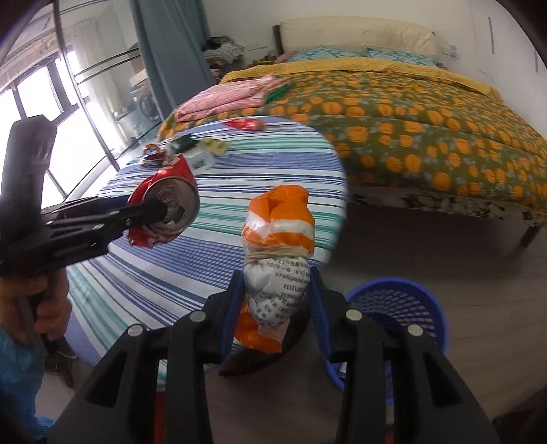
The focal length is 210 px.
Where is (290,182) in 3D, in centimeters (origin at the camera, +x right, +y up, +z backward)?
(2.4, 6.2, -29.4)

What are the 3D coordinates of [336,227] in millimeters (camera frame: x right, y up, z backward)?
(70, -2, -228)

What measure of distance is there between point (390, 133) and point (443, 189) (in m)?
0.189

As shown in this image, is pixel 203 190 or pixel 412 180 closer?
pixel 203 190

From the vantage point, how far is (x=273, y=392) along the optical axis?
1.550 feet

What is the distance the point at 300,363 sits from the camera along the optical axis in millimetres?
519

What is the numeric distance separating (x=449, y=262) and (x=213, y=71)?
245.5cm

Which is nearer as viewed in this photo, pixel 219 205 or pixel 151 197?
pixel 151 197

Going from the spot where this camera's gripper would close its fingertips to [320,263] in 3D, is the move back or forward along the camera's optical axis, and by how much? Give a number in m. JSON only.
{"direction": "forward", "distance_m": 0.073}

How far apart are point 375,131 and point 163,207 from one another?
0.480m

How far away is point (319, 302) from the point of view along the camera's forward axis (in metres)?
0.088

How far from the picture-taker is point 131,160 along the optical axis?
21.90 inches

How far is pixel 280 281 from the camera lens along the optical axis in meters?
0.100

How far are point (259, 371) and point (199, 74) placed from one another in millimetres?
2275

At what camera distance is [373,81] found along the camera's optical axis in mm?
611

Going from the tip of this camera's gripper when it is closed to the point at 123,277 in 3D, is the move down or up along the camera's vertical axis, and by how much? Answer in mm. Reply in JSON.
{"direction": "down", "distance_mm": 36}

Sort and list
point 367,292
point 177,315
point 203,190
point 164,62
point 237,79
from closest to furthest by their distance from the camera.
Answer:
1. point 177,315
2. point 203,190
3. point 367,292
4. point 237,79
5. point 164,62

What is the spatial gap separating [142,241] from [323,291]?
16.3cm

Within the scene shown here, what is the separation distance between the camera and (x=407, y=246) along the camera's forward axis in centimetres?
66.4

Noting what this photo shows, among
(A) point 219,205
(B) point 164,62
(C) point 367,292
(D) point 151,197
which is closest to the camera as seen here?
(D) point 151,197

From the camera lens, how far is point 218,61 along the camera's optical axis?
5.571 feet

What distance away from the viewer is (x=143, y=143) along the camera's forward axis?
225.1 cm

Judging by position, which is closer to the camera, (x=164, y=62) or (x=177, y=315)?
(x=177, y=315)

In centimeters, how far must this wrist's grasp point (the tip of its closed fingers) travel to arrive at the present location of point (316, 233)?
11.1

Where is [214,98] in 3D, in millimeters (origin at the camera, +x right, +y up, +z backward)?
(-190, 414, -575)

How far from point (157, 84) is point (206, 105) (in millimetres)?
1365

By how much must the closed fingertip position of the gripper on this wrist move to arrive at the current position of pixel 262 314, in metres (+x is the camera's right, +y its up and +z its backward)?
(-0.007, -0.010, 0.026)
